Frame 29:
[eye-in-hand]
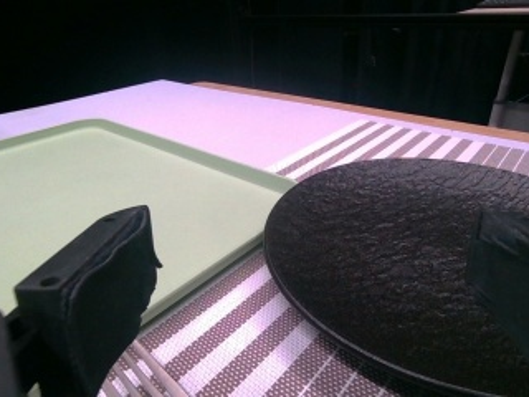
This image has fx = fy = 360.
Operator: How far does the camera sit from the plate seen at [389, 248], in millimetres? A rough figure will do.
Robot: It's about 214 mm away.
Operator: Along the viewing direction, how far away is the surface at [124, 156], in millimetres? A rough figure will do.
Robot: Its depth is about 390 mm.
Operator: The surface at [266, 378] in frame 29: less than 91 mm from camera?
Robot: No.
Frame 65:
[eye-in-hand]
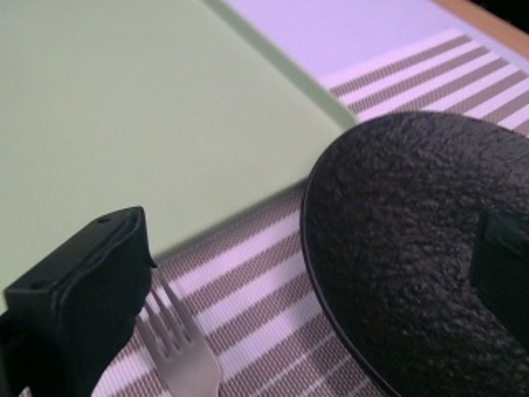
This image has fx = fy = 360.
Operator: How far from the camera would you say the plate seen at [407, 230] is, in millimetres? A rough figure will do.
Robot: I'd say 208 mm.
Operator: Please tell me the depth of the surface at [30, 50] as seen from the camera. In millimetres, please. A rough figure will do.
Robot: Around 288 mm.
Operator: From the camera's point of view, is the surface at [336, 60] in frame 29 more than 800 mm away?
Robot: Yes.
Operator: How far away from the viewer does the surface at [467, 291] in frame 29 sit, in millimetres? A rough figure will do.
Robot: About 179 mm.
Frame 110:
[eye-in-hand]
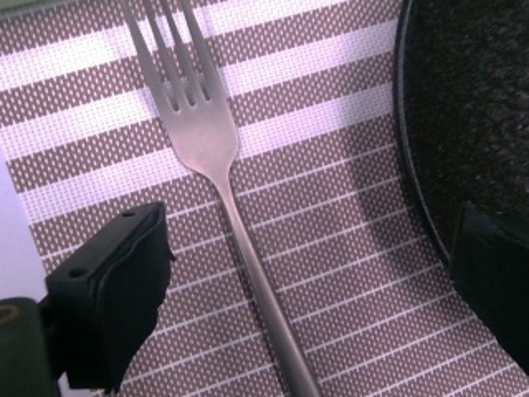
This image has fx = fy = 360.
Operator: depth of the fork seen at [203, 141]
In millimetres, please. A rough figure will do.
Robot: Approximately 129 mm.
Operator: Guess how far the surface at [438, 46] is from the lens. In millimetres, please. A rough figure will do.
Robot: Somewhere near 121 mm.
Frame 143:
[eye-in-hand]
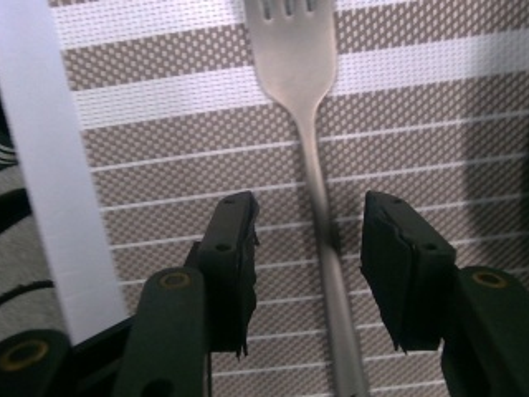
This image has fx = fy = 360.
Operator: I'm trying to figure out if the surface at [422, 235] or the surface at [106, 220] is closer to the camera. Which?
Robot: the surface at [422, 235]
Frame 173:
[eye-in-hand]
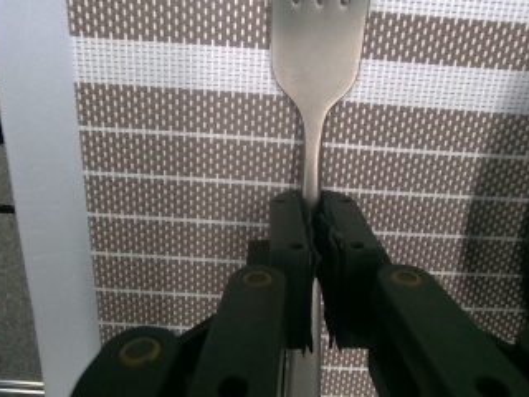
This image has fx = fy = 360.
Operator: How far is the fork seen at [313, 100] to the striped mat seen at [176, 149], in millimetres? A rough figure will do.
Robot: Around 41 mm.
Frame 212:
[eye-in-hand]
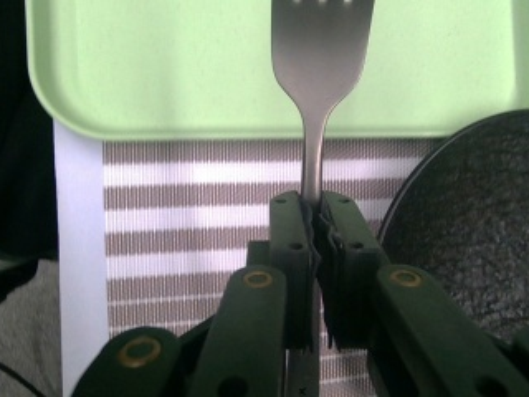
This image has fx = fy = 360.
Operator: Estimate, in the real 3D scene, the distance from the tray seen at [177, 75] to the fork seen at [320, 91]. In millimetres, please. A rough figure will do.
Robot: Approximately 112 mm.
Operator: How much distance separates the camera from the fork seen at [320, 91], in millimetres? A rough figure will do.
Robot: 95 mm.
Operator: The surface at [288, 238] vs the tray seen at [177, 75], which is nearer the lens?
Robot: The surface at [288, 238] sits closer.
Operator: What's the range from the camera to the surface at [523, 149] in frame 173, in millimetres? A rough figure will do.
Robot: About 100 mm.
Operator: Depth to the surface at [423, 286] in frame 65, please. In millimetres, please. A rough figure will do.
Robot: That's 188 mm.
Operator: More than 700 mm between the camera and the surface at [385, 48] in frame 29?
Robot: Yes.
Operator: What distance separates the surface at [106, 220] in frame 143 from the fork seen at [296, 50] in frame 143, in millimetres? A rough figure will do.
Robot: Around 79 mm, point to point.
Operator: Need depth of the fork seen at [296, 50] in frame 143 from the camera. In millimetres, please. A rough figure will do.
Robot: Close to 101 mm.
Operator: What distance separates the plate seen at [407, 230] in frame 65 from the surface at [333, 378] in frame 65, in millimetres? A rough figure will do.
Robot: Estimated: 93 mm.
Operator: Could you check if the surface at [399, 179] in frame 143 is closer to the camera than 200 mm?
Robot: Yes.
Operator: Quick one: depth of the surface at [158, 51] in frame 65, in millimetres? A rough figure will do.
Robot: The camera is 301 mm from the surface at [158, 51] in frame 65.
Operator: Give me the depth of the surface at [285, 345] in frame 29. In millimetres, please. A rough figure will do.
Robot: It's about 170 mm away.
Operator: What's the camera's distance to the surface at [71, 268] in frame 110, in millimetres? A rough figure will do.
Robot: Estimated at 66 mm.
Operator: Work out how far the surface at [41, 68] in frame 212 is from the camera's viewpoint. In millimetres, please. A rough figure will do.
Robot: Depth: 172 mm.
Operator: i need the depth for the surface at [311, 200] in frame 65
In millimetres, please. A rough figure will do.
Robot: About 199 mm from the camera.
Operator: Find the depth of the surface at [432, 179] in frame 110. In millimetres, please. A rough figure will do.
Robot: About 118 mm from the camera.
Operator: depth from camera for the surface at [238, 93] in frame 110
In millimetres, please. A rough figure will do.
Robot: Depth: 131 mm.
